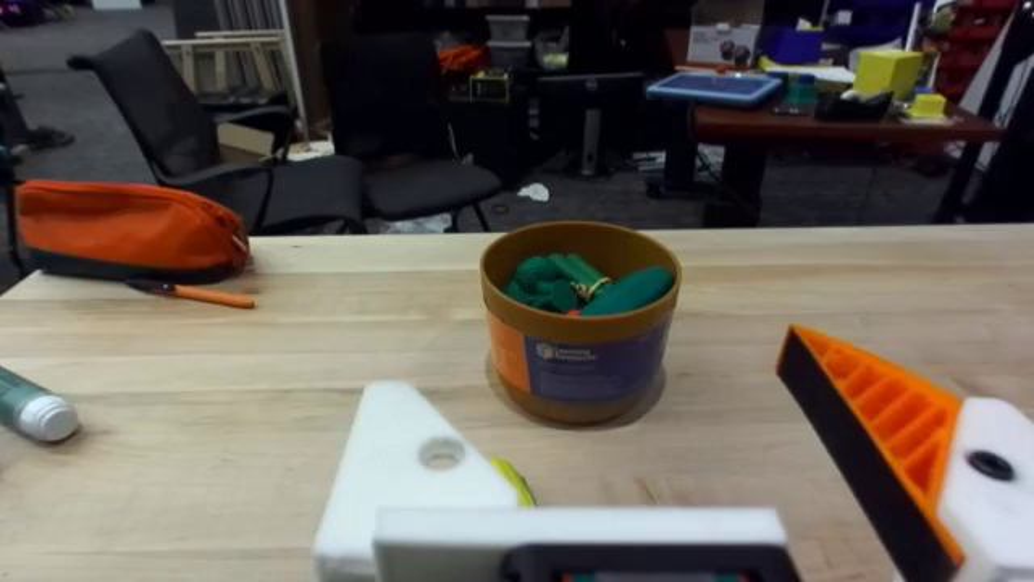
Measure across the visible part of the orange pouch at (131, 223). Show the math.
Real span ≈ 9.2 cm
Opposite edges: (129, 278), (134, 184)
Span in the image = √((134 - 129)² + (278 - 184)²) = 94 px
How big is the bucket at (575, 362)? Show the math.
Real span ≈ 11.8 cm
Opposite edges: (488, 322), (669, 322)
Span in the image = 669 - 488 = 181 px
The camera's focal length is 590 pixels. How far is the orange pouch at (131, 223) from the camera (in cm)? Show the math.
Depth = focal length · real span / span in the image = 590 · 9.2 / 94 = 57.7 cm
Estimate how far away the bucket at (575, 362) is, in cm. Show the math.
Depth = focal length · real span / span in the image = 590 · 11.8 / 181 = 38.5 cm
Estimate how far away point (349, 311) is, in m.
0.539
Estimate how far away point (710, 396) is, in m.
0.434
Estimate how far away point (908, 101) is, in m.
1.479
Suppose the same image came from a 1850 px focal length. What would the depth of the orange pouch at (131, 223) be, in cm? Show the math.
Depth = focal length · real span / span in the image = 1850 · 9.2 / 94 = 181.1 cm
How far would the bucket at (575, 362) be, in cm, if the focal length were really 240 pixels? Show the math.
Depth = focal length · real span / span in the image = 240 · 11.8 / 181 = 15.6 cm
